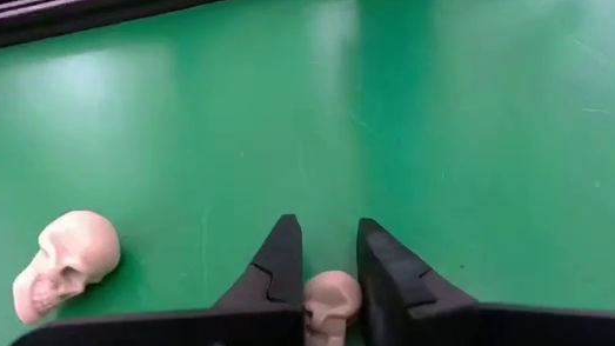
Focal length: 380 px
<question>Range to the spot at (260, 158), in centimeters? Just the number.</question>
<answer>12.3</answer>
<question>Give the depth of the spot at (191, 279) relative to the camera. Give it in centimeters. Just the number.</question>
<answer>10.6</answer>
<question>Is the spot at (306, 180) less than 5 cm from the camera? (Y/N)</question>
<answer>N</answer>
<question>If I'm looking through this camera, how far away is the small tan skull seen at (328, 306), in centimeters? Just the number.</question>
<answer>8.9</answer>
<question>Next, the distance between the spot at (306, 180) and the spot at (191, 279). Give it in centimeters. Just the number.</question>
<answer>4.4</answer>
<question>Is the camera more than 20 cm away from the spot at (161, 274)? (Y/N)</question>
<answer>N</answer>
